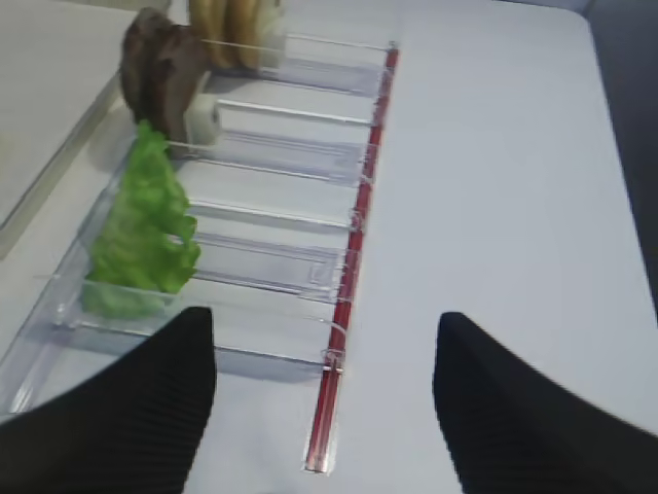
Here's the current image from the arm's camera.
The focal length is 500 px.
Tell me how much more distant point x=550, y=285 is than point x=451, y=359. Use a full sentence. Taking point x=451, y=359 as the reference, point x=550, y=285 is farther away by 23.5 cm.
Tell me how much more distant the red strip at x=350, y=277 is than point x=13, y=446. Use a full sentence. Taking point x=13, y=446 as the reference, the red strip at x=350, y=277 is farther away by 27.7 cm.
Tell me how much more distant point x=322, y=429 is than point x=554, y=442. Use a full sentence. Taking point x=554, y=442 as the reference, point x=322, y=429 is farther away by 21.2 cm.
Tell me how much more distant point x=62, y=220 is than point x=582, y=393. Use a full sentence. Taking point x=582, y=393 as the reference, point x=62, y=220 is farther away by 6.2 cm.
